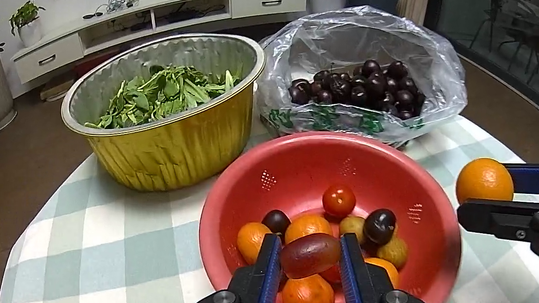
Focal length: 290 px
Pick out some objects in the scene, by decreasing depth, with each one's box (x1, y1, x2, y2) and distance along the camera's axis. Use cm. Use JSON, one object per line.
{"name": "dark cherry", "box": [362, 59, 382, 77], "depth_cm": 41.1}
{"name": "dark cherry", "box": [316, 89, 333, 104], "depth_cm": 39.9}
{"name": "dark cherry", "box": [387, 60, 408, 80], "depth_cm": 39.7}
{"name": "dark cherry", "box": [350, 86, 369, 107], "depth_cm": 37.4}
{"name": "dark cherry", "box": [396, 90, 414, 110], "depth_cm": 36.8}
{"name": "clear plastic bag", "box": [256, 6, 467, 146], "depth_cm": 36.3}
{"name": "dark cherry", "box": [288, 86, 310, 105], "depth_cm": 35.5}
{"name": "green leafy vegetable", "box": [85, 65, 242, 129], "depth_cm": 31.9}
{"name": "cherry tomato", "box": [322, 185, 356, 218], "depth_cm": 25.7}
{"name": "gold foil bowl", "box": [61, 34, 265, 191], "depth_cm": 25.2}
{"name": "dark cherry", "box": [363, 209, 397, 245], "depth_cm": 22.2}

